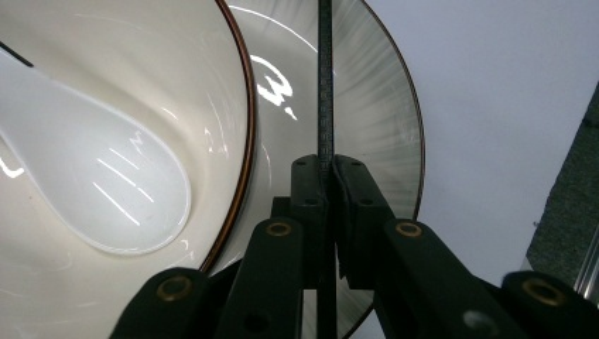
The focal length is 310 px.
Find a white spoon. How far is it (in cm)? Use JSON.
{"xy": [106, 173], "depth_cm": 10.4}
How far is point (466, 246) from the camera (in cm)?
13.7
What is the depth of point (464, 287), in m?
0.054
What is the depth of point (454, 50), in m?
0.152
